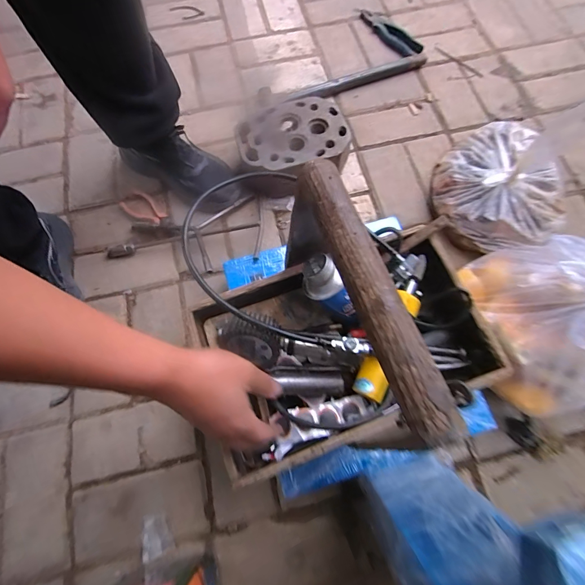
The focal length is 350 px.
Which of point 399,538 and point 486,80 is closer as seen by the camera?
point 399,538

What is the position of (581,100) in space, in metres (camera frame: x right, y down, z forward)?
(0.616, -0.409, 0.742)

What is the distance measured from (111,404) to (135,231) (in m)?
0.314

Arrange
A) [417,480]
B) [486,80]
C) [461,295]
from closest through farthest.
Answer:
[417,480] → [461,295] → [486,80]

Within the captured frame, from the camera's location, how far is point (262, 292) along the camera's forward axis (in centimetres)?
51.6

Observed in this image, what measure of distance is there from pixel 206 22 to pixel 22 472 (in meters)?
1.026

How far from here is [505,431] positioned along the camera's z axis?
0.537 m

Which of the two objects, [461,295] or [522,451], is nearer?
[461,295]

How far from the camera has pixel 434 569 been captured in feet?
0.908

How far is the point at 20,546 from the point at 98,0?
2.333ft

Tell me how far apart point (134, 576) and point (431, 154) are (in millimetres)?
877

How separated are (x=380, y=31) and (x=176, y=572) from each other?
113.2cm

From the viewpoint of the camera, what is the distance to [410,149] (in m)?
0.715

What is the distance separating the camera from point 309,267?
0.414 m

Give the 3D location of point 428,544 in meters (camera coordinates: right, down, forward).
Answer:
(0.121, 0.224, 0.311)

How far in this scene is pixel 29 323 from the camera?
201 mm

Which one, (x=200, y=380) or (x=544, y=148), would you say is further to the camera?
(x=544, y=148)

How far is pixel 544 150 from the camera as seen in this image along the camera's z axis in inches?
25.94

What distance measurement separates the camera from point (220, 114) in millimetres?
761

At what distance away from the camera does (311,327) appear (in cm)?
47.9

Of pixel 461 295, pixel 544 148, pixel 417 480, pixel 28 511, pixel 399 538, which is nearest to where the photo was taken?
pixel 399 538

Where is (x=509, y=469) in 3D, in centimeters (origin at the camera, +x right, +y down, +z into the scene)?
(32.4, 26.3, 52.0)

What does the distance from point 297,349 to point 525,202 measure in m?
0.497
